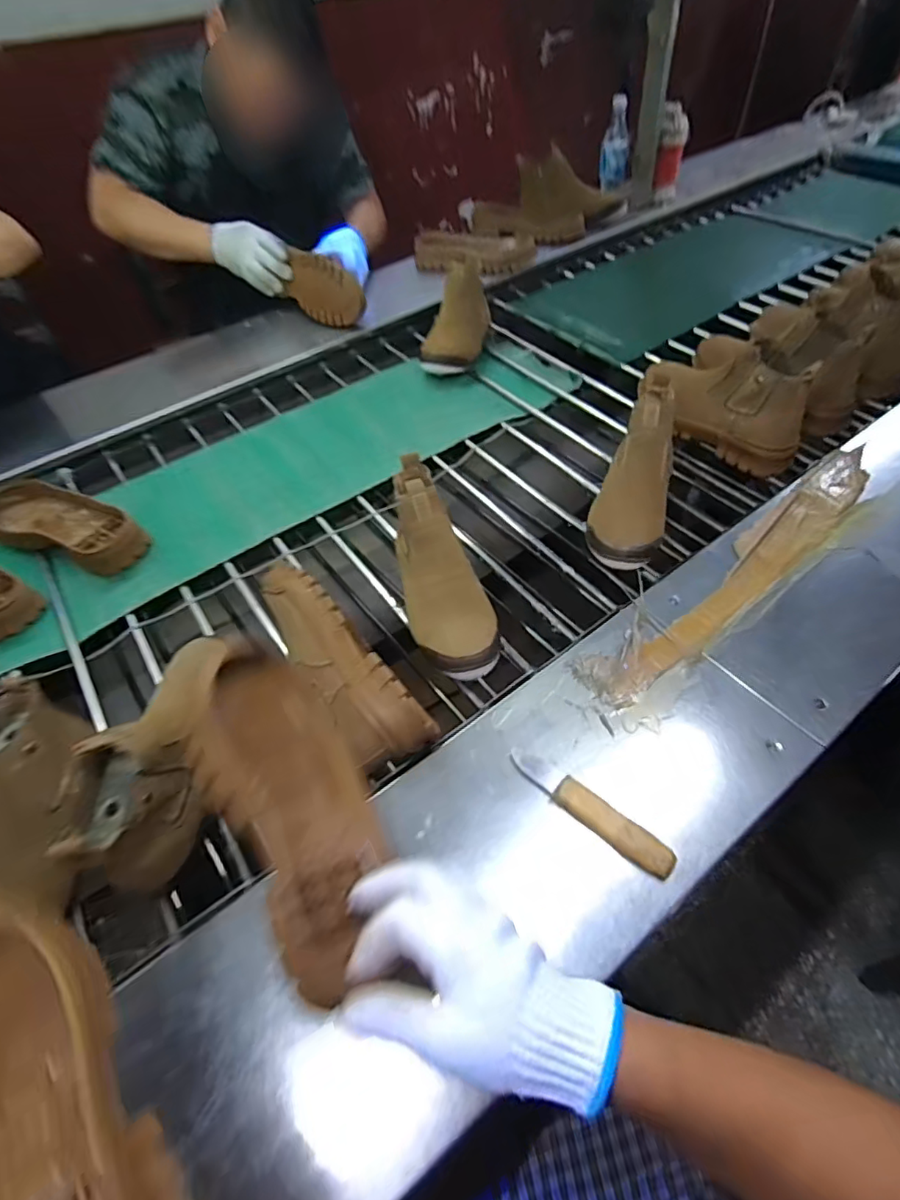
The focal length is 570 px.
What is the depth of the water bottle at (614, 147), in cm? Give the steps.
Edges: (619, 92), (613, 190)
Actual span across the view ≈ 24.4 cm
Span in pixels = sqrt((619 - 613)^2 + (190 - 92)^2) = 98 px
Distance = focal length * actual span / span in pixels = 570 * 24.4 / 98 = 141.9 cm
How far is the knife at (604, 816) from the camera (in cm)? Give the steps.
Edges: (510, 754), (673, 871)
Actual span across the view ≈ 17.8 cm
Span in pixels = sqrt((673 - 510)^2 + (871 - 754)^2) = 201 px
Distance = focal length * actual span / span in pixels = 570 * 17.8 / 201 = 50.5 cm
